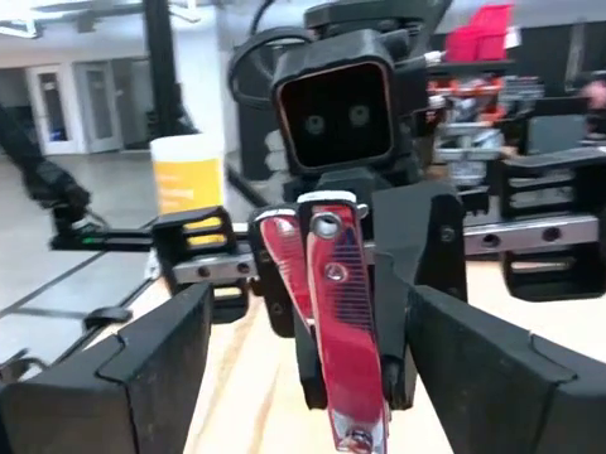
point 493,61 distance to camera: 201.7 cm
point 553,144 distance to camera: 200.2 cm
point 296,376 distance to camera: 40.4 cm
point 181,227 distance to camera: 18.3 cm
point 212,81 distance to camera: 505.6 cm
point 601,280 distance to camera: 16.1 cm
